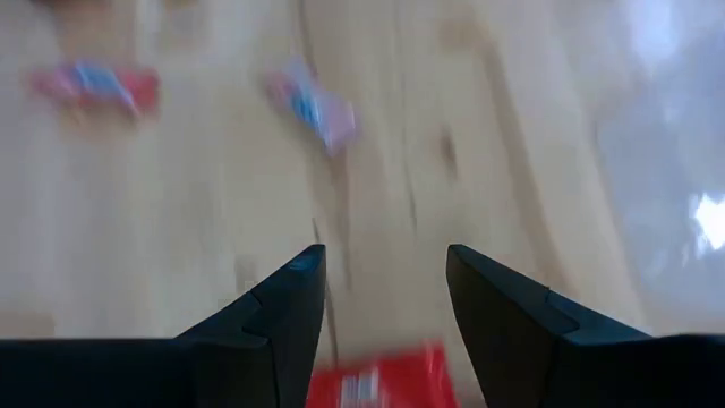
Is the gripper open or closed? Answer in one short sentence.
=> The gripper is open.
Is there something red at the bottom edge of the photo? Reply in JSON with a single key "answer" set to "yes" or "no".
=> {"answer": "yes"}
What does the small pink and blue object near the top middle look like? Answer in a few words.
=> a small wrapped candy
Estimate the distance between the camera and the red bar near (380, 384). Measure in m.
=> Approximately 0.167 m.
